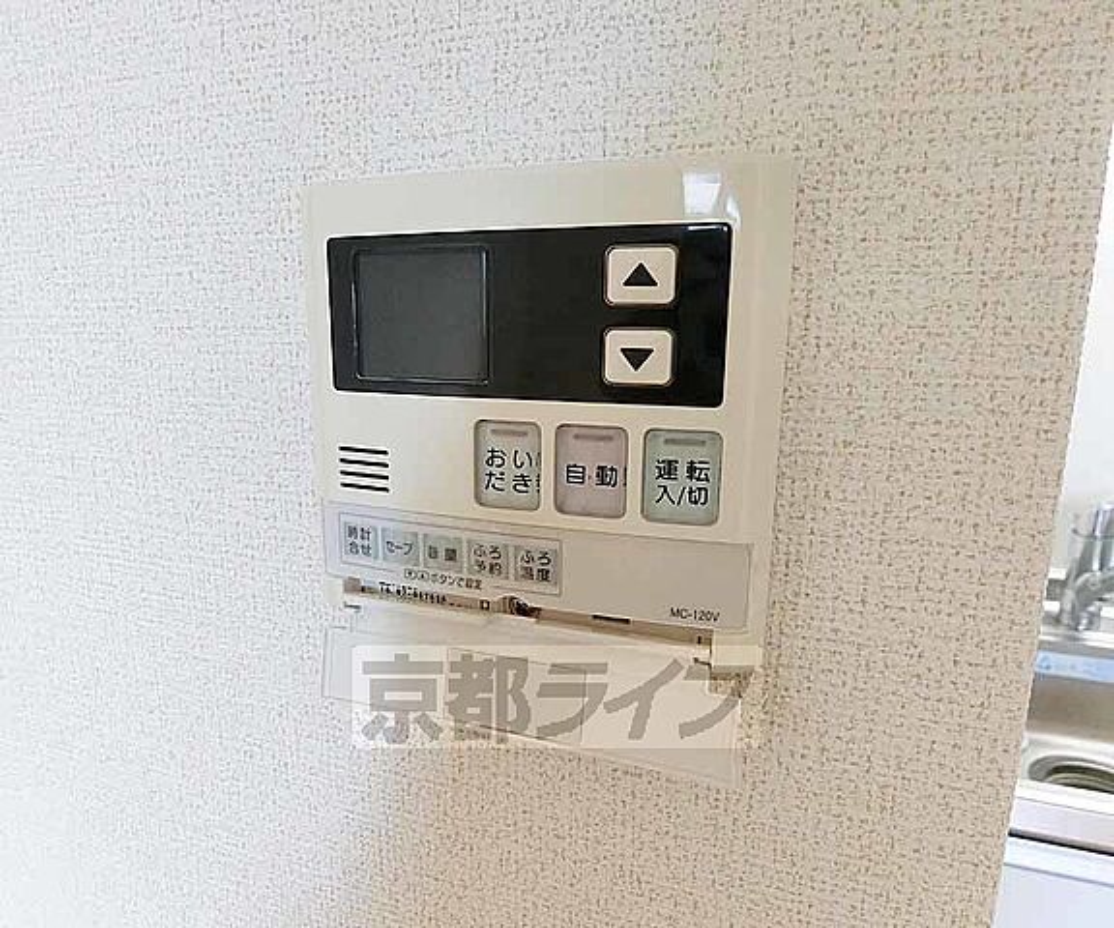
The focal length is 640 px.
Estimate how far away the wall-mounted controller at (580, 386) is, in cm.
17.1
